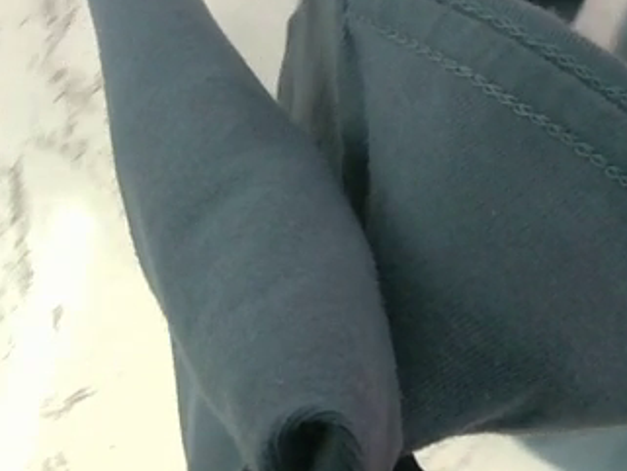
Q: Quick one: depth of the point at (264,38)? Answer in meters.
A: 0.360
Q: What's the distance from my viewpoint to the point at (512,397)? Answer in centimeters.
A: 11.6
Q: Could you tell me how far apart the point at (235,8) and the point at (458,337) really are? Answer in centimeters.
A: 27.9
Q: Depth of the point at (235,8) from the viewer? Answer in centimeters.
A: 36.1
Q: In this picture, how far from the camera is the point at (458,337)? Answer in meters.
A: 0.115
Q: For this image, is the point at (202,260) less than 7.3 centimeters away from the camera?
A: no
